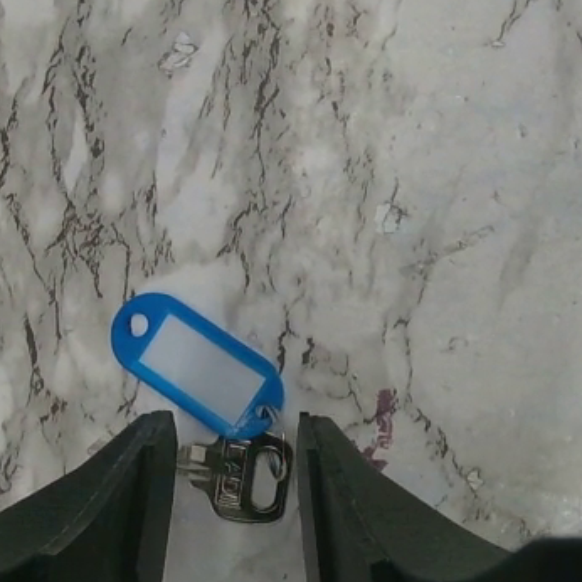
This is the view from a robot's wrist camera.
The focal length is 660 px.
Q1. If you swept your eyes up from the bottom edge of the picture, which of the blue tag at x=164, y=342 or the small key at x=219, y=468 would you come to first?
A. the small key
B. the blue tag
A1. A

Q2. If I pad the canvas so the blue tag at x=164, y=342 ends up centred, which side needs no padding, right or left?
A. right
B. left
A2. A

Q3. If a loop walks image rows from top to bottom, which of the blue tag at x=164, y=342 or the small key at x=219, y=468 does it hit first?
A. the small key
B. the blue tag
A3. B

